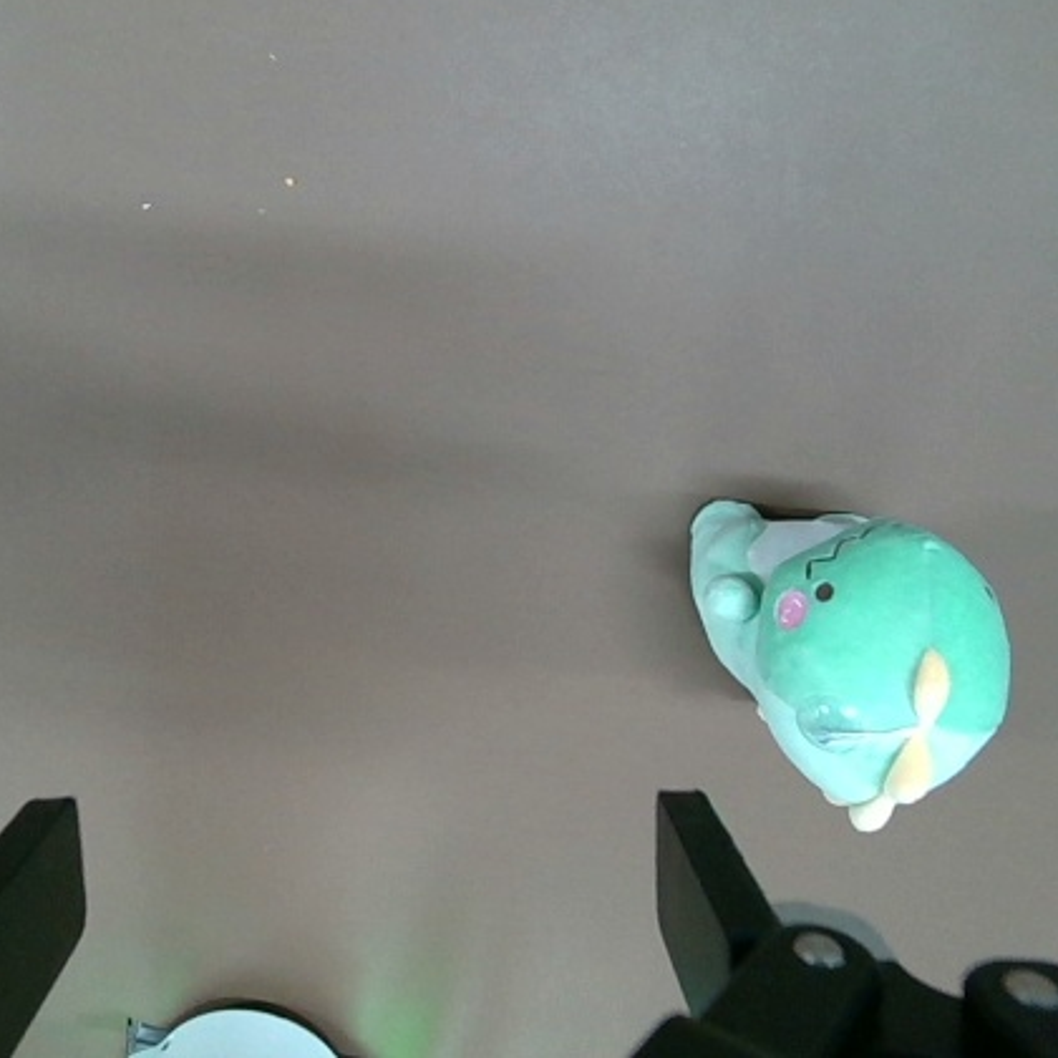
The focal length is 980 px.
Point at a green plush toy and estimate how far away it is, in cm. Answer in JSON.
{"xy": [862, 631], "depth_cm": 39.4}
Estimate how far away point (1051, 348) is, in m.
0.513
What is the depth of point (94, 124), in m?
0.518
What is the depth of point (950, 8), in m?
0.469
